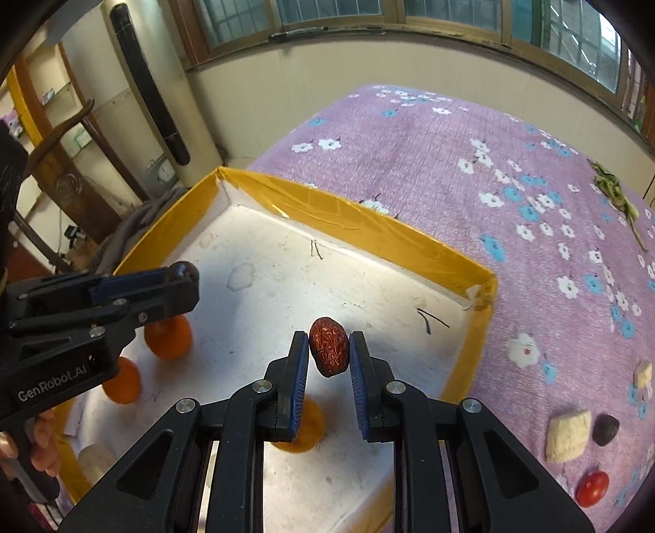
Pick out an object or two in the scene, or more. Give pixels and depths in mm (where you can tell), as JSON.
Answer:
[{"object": "box floor", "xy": [217, 328], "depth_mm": 159}, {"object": "dark fruit", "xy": [606, 428]}, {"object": "wrinkled red date", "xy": [329, 346], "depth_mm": 113}, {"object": "purple flowered cloth", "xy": [470, 164], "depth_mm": 222}, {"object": "red tomato", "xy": [592, 488]}]

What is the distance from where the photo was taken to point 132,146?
3.743 ft

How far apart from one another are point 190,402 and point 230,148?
2024 millimetres

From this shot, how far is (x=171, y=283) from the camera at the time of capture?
0.12m

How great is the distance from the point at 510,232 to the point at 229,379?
0.804 ft

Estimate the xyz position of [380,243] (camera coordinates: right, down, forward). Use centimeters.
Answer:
(3.5, -1.9, 15.6)

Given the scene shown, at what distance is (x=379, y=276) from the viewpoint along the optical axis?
0.544 feet

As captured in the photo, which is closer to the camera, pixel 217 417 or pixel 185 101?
pixel 217 417

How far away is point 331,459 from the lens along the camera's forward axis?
0.363 ft

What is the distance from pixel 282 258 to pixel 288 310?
0.04m

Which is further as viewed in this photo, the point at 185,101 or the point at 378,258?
the point at 185,101

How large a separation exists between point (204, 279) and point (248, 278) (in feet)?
0.12

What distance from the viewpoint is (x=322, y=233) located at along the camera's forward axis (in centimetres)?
18.1

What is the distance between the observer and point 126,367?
123mm

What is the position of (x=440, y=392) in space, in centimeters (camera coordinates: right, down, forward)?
(6.6, 6.8, 12.2)

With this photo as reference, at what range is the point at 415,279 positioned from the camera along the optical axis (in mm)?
158

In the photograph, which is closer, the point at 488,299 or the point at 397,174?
the point at 488,299

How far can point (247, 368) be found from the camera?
14.3cm
